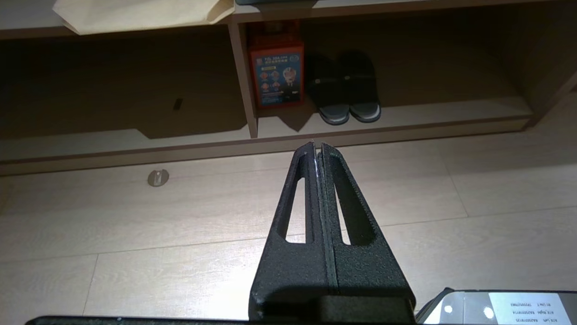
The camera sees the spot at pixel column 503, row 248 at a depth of 28.4 in.
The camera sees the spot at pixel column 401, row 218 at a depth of 30.2 in.
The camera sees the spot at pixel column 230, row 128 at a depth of 33.1 in.
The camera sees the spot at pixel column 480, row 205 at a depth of 30.8 in.
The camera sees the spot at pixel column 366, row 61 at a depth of 36.9 in.
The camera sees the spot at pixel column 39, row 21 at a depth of 20.5 in.
